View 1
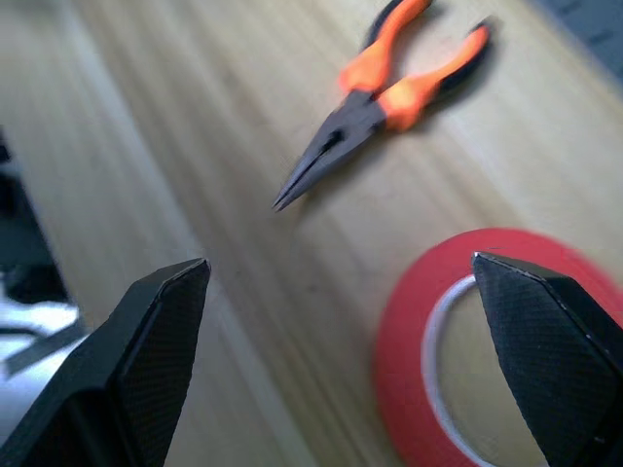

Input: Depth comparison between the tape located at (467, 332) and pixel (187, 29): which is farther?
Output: pixel (187, 29)
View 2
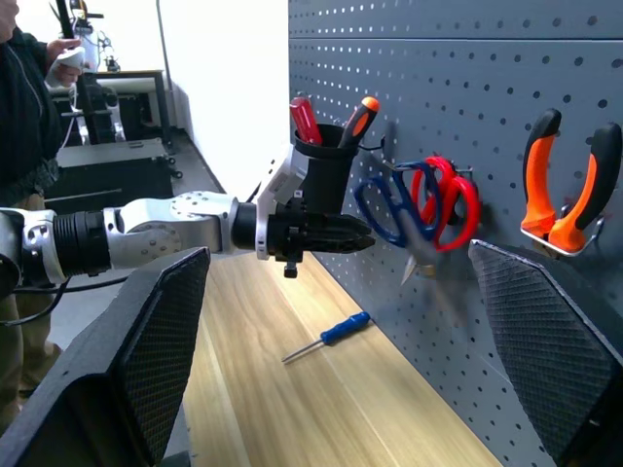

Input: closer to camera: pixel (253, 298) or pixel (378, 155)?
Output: pixel (378, 155)
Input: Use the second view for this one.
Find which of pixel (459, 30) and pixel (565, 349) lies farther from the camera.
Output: pixel (459, 30)
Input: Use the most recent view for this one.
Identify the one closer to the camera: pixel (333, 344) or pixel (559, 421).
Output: pixel (559, 421)
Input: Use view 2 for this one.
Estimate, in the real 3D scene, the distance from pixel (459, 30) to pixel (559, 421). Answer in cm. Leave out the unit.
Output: 35.4
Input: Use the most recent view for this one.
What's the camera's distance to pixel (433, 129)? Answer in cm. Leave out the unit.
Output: 39.4
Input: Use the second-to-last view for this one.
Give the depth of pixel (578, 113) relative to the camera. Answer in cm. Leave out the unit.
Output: 20.6
